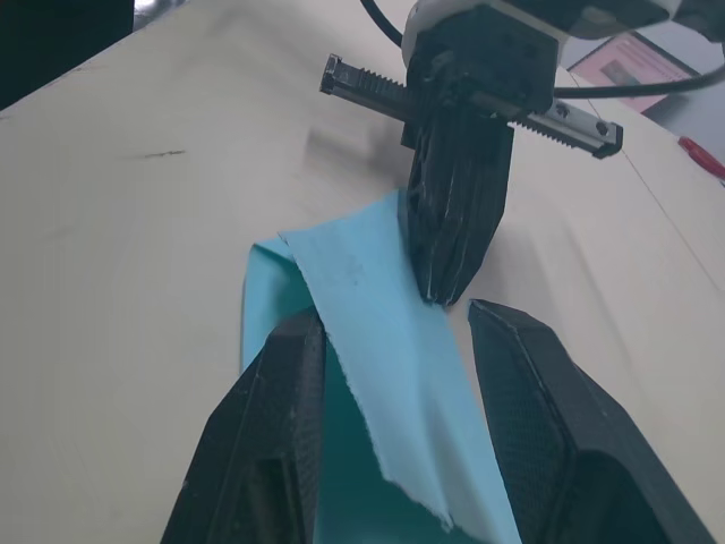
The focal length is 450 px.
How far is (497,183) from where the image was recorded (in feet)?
0.535

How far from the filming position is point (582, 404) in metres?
0.063

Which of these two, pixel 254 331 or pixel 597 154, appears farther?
pixel 597 154

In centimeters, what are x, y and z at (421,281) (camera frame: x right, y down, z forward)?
(2.1, 0.5, 15.9)

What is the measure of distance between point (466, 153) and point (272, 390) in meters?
0.121

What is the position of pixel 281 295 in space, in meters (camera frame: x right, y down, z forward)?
(-0.024, 0.008, 0.133)

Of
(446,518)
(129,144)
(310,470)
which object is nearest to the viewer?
(310,470)

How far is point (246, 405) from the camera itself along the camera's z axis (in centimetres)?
6.6

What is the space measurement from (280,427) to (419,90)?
5.95 inches

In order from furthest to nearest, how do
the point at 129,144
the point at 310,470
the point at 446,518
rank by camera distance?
1. the point at 129,144
2. the point at 446,518
3. the point at 310,470

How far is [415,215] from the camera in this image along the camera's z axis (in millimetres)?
162

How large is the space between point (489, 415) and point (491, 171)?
0.101 metres

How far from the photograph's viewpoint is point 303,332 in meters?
0.080

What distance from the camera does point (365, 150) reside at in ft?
0.684

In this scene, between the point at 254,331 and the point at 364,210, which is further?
the point at 364,210

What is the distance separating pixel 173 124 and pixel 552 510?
6.39 inches

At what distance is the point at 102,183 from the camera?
13.1cm

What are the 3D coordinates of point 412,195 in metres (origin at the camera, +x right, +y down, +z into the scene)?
(0.018, -0.027, 0.166)

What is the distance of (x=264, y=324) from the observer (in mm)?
126

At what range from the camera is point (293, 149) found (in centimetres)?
18.4

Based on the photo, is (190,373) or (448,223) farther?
(448,223)

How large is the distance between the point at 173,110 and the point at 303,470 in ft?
0.482

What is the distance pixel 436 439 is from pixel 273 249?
0.245 feet
